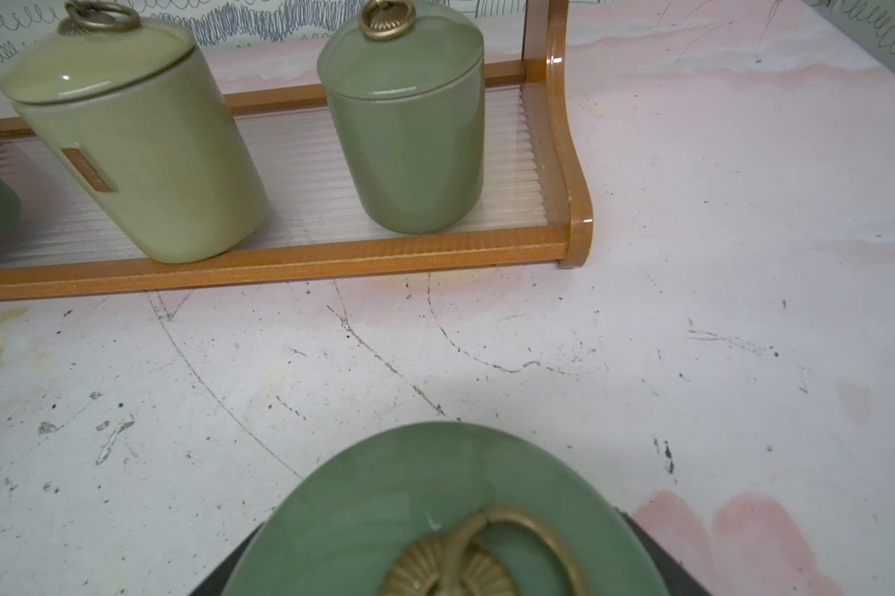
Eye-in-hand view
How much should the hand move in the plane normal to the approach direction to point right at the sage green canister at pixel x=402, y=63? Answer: Shift 1.6 centimetres left and 10.8 centimetres up.
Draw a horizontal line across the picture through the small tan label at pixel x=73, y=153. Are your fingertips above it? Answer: No.
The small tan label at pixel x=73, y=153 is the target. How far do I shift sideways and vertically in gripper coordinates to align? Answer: Go 16.0 centimetres left and 7.8 centimetres up.
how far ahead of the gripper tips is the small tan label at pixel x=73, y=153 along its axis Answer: About 11.1 centimetres.
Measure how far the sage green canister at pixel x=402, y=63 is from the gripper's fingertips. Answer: Approximately 15.6 centimetres.
